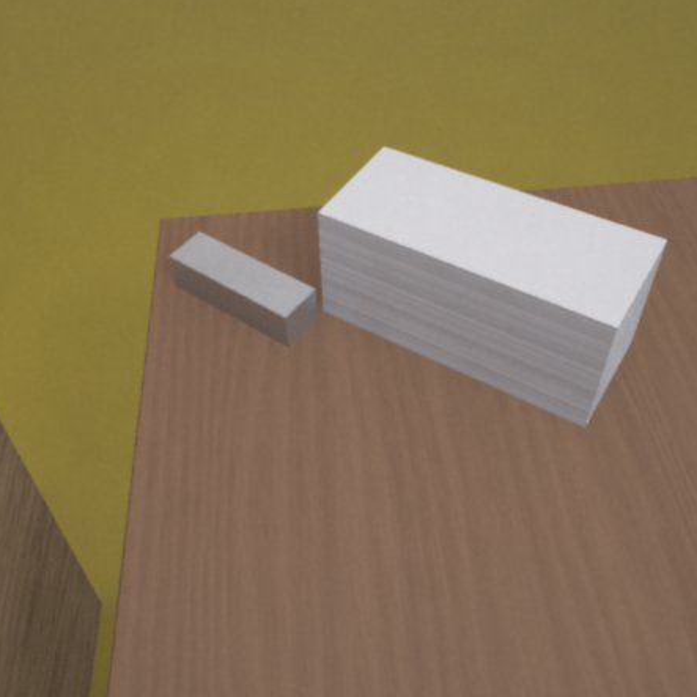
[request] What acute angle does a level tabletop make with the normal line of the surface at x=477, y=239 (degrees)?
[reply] 90 deg.
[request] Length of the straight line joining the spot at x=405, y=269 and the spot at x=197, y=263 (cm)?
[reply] 17.9 centimeters.
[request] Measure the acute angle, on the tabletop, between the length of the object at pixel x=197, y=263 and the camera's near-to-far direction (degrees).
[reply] 53 deg.
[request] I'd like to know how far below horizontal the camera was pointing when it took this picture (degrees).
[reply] 49 deg.
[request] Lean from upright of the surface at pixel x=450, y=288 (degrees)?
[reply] 0 deg.
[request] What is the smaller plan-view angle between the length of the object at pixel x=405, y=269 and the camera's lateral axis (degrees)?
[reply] 32 deg.
